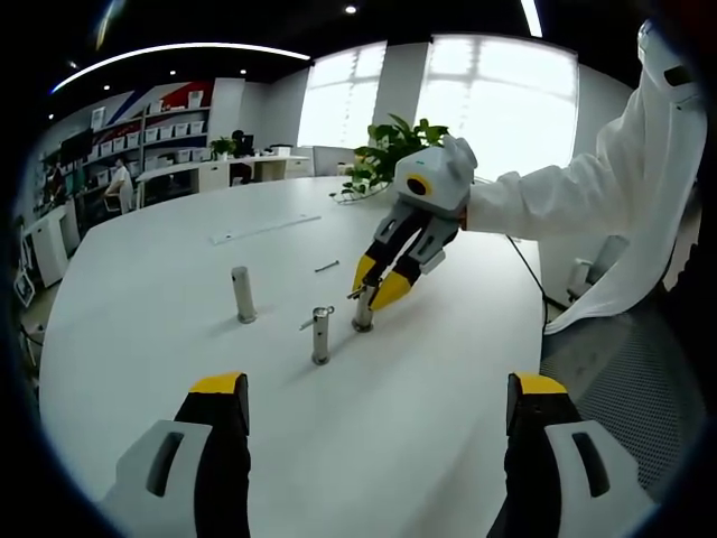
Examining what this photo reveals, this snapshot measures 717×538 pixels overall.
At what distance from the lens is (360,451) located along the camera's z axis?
148 mm

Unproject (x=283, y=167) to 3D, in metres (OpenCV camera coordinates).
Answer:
(-1.226, -1.452, 2.863)

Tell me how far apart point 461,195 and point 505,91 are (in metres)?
2.582

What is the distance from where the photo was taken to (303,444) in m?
0.144

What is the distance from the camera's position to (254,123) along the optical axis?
4074 mm

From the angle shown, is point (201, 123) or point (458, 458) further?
point (201, 123)

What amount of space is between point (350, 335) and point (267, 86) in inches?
240.59

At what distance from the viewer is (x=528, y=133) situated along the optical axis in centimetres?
166.1

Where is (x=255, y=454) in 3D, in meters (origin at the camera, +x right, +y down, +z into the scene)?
(-0.090, 0.138, 0.125)

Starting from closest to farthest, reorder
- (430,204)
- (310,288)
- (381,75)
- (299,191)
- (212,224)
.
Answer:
(430,204), (310,288), (212,224), (299,191), (381,75)

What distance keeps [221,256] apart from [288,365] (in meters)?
0.276

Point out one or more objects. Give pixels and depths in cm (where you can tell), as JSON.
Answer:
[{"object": "grey mesh chair", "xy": [627, 371]}, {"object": "loose cotter pin", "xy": [326, 268], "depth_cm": 38.5}, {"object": "white power strip", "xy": [267, 230], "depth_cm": 49.3}, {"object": "white sleeve", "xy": [583, 191]}]

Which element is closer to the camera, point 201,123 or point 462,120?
point 462,120

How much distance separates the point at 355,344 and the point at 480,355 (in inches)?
5.99

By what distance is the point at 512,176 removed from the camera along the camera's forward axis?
0.838ft

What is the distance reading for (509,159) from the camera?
1.890 metres

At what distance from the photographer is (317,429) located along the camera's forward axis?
159 mm

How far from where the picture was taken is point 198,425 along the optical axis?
5.2cm
